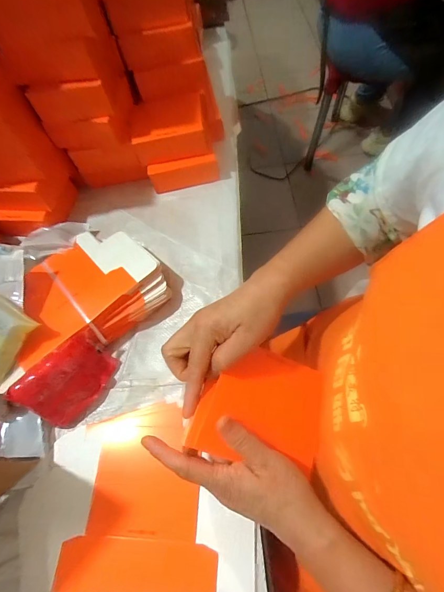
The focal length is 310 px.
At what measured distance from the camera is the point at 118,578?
13.17 inches

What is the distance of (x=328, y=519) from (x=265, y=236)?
110.1 cm

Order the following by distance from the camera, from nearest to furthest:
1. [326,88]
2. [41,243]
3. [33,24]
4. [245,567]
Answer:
[245,567] < [33,24] < [41,243] < [326,88]

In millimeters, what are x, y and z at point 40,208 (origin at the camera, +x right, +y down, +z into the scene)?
(-304, -148, 521)

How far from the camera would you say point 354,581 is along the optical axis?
242mm

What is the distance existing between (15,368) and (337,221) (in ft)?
1.372

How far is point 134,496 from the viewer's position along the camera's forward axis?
1.212 ft

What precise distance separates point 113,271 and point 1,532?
0.329 meters

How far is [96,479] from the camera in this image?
14.93 inches

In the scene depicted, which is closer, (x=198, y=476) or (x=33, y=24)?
(x=198, y=476)

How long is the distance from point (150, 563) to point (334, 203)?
431 millimetres

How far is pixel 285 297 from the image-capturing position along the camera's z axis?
0.999 feet

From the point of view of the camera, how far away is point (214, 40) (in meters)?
0.777

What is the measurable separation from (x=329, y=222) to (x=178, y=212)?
1.031 ft

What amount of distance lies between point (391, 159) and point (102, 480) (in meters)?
0.476

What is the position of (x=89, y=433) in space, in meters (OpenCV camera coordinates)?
(-0.167, 0.173, 0.405)

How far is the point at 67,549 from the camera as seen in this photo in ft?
1.167

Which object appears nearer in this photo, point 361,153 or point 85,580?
point 85,580

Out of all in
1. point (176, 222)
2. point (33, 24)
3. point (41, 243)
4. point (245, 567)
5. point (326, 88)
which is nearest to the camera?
point (245, 567)

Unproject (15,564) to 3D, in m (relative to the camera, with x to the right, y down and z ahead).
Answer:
(-0.226, 0.294, 0.361)

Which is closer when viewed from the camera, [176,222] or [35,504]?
[35,504]

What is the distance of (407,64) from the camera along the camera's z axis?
903 mm

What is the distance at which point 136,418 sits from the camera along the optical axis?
412 millimetres
